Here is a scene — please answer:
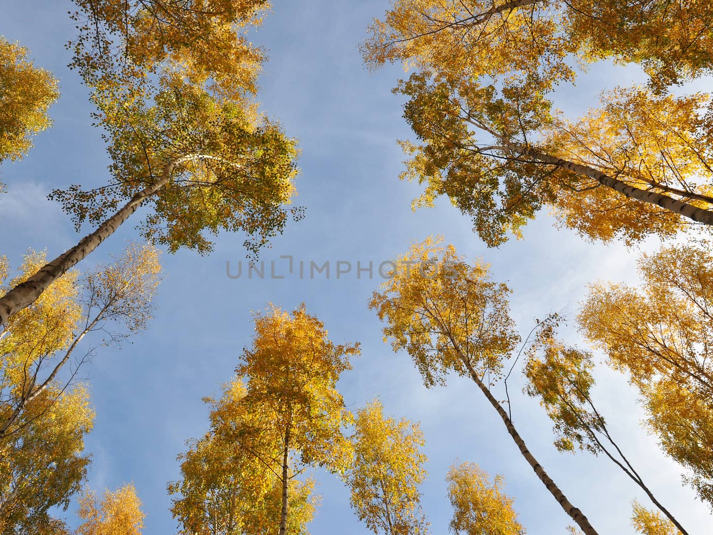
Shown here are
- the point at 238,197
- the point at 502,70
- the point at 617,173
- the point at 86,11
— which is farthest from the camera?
the point at 502,70

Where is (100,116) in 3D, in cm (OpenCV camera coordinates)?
(-605, -355, 697)

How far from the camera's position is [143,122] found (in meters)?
8.13

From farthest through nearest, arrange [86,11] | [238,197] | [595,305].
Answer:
[595,305], [238,197], [86,11]

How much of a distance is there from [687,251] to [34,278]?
17.6 meters

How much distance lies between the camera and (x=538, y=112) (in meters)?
8.91

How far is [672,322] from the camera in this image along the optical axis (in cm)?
1164

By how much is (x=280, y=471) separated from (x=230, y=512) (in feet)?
5.78

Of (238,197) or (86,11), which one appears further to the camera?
(238,197)

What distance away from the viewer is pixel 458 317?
1077 centimetres

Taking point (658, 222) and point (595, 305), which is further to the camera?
point (595, 305)

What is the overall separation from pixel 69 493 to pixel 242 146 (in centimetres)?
1471

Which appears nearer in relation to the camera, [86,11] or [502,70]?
[86,11]

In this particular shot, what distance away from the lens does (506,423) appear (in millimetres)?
7413

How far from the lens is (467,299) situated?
10756mm

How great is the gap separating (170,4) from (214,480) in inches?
485

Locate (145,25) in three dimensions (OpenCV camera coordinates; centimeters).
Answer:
(-503, -573, 708)

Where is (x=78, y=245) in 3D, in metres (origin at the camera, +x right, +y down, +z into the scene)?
(-4.22, -0.32, 4.45)

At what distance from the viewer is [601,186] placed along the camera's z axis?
1017 centimetres

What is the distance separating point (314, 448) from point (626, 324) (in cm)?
1248

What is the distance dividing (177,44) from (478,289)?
10676 mm

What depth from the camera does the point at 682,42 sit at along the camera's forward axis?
745 centimetres

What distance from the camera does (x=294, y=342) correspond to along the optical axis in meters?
9.22
